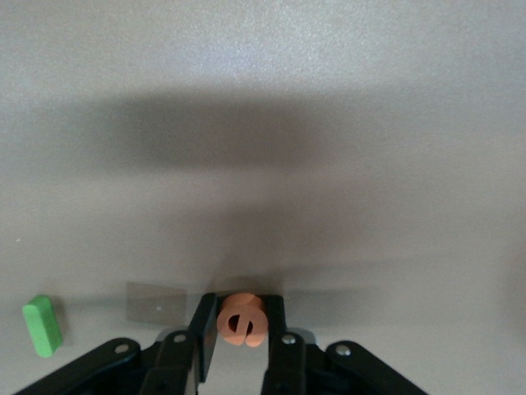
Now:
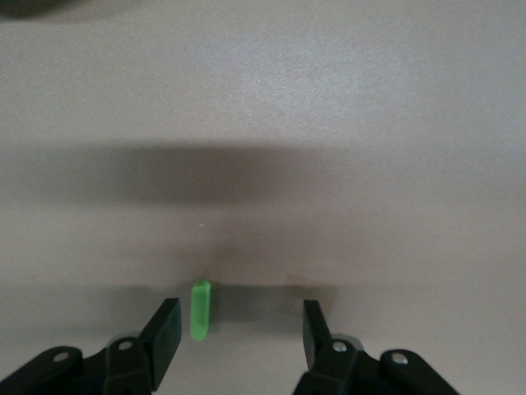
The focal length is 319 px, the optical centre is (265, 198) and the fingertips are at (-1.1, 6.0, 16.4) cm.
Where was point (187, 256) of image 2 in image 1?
[15, 273]
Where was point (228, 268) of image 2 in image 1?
[64, 281]
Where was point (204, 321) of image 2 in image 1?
[45, 339]
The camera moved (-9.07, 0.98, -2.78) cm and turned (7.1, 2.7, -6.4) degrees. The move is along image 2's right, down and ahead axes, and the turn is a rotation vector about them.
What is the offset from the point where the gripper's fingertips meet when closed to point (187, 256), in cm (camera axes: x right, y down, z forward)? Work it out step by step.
Same point in image 1: (15, 273)
Lens distortion: small
With the camera's turn undone = (15, 273) rotated by (-7.1, -2.7, 6.4) degrees = (-29, 288)
Shift in x = -29 - 187 = -216 px
Pixels from centre = -29 - 265 = -294 px
Depth = (focal length · move right - pixels from centre · move ahead) / shift = (319 · (-9.07) - (-294) · (-2.78)) / (-216) = (-2893.33 - 817.32) / (-216) = -3710.65 / (-216) = 17.2 cm
Right of the camera = (x - centre x) · depth / focal length = (187 - 265) · 17.2 / 319 = -4.2 cm
Down from the camera = (y - centre y) · depth / focal length = (256 - 198) · 17.2 / 319 = 3.1 cm
From the fingertips = (right, down, depth) - fingertips = (-4.2, 3.1, 17.2) - (-1.1, 6.0, 16.4) = (-3.1, -2.9, 0.8) cm
Would closing now pinch that exact spot? no
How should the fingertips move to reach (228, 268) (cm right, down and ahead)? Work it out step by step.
Same point in image 1: (64, 281)
Lens distortion: small
With the camera's turn undone = (64, 281) rotated by (-7.1, -2.7, 6.4) degrees = (23, 302)
Shift in x = 23 - 228 = -205 px
Pixels from centre = 23 - 265 = -242 px
Depth = (focal length · move right - pixels from centre · move ahead) / shift = (319 · (-9.07) - (-242) · (-2.78)) / (-205) = (-2893.33 - 672.76) / (-205) = -3566.09 / (-205) = 17.4 cm
Right of the camera = (x - centre x) · depth / focal length = (228 - 265) · 17.4 / 319 = -2.0 cm
Down from the camera = (y - centre y) · depth / focal length = (268 - 198) · 17.4 / 319 = 3.8 cm
From the fingertips = (right, down, depth) - fingertips = (-2.0, 3.8, 17.4) - (-1.1, 6.0, 16.4) = (-0.9, -2.2, 1.0) cm
Would closing now pinch that exact spot? no
